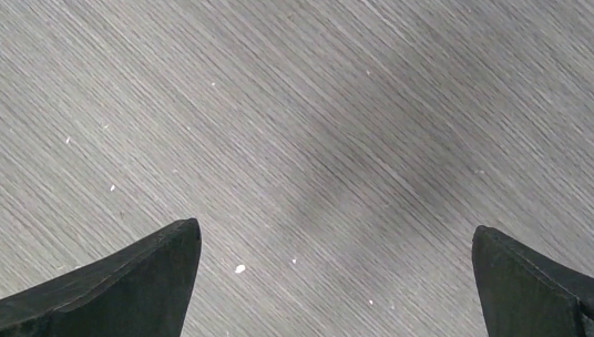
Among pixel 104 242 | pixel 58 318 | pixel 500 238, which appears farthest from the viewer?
pixel 104 242

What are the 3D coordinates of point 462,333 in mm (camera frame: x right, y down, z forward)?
(85, 85, 237)

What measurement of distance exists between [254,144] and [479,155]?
11.2 centimetres

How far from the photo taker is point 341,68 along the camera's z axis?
0.772 feet

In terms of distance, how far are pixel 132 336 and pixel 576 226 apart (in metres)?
0.207

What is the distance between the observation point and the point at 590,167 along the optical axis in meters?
0.218

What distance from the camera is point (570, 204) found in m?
0.221

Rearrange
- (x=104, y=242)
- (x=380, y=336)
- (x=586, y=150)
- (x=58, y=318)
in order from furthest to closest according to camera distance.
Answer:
(x=104, y=242) → (x=380, y=336) → (x=586, y=150) → (x=58, y=318)

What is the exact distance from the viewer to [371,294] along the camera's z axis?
0.799ft

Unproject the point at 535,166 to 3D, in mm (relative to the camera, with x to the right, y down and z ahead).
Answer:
(116, -1, 223)

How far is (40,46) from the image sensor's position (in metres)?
0.264

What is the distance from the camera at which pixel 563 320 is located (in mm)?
84

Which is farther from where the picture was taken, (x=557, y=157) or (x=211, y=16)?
(x=211, y=16)

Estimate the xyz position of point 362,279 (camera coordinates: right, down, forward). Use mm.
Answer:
(34, 57, 244)

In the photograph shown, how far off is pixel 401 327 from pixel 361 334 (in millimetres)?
21

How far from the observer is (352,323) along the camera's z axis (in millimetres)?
247

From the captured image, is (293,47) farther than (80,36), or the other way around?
(80,36)

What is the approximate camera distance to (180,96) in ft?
0.828

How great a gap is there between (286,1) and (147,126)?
9.6cm

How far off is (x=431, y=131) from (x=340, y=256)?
7.8cm

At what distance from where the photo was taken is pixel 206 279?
0.851ft

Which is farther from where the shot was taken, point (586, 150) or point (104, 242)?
point (104, 242)

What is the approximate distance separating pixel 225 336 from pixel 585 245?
0.192m
